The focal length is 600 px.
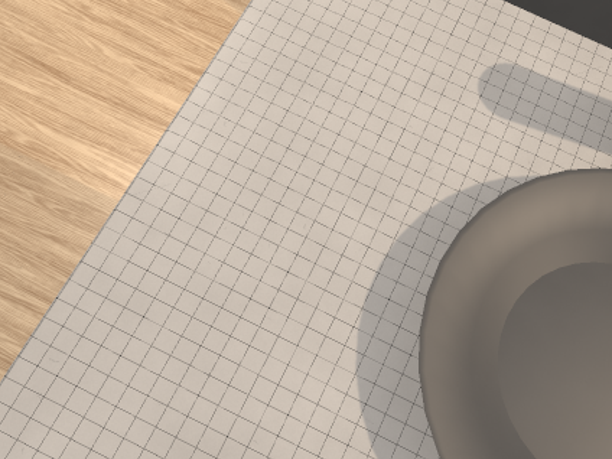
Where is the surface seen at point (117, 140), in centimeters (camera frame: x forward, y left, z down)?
(107.6, 33.2, -15.6)

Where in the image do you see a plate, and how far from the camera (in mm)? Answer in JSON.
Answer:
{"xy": [563, 351], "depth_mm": 271}

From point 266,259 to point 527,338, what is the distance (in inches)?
4.92

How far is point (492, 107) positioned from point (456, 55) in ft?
0.117

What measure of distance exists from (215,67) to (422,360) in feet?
0.589

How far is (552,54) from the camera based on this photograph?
0.332 metres

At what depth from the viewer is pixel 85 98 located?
110.0 centimetres

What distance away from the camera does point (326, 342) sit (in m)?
0.269

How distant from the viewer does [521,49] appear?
1.089 ft

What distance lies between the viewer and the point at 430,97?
0.317 meters

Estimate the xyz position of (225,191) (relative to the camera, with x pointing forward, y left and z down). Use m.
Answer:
(0.290, 0.038, -0.018)

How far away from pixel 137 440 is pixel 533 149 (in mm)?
235

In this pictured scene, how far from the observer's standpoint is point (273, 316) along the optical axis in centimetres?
27.1

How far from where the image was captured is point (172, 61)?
3.740 feet

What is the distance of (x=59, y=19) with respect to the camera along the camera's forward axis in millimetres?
1153
